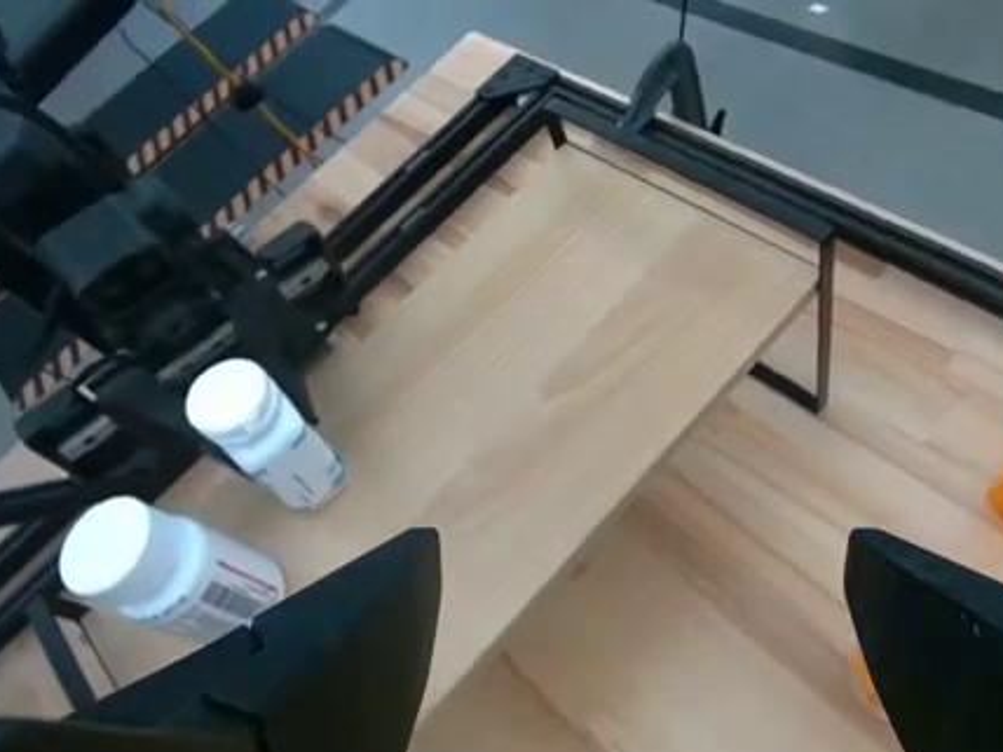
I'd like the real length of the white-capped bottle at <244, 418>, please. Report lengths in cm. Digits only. 9.0
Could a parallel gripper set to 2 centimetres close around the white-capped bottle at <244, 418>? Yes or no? No.
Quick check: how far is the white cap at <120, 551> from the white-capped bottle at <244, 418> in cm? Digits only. 7.5
